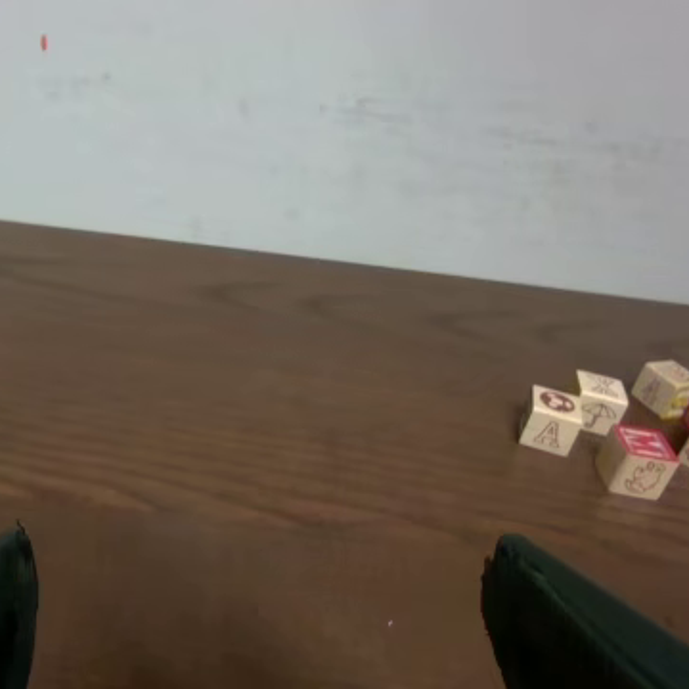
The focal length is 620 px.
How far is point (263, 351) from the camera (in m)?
0.460
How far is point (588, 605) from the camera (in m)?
0.070
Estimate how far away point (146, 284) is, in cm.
53.0
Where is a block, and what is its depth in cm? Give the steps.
Pixel: (634, 462)
Edges: (630, 494), (643, 430)
Span in pixels = sqrt((643 - 630)^2 + (494 - 430)^2) = 65 px
Actual span: about 3.9 cm
Depth = focal length * actual span / span in pixels = 620 * 3.9 / 65 = 37.2 cm
